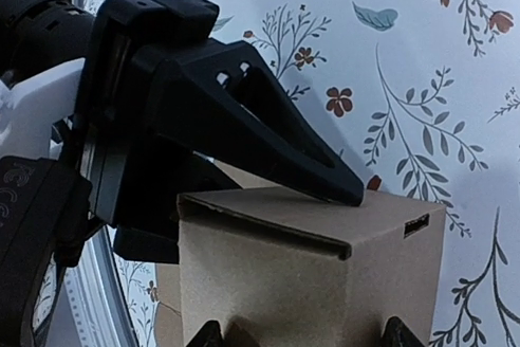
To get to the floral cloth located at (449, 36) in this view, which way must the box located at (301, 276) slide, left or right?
right

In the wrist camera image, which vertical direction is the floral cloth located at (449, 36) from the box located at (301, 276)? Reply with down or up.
up

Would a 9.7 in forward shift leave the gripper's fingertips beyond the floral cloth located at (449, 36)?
yes

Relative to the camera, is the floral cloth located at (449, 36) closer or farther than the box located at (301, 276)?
farther

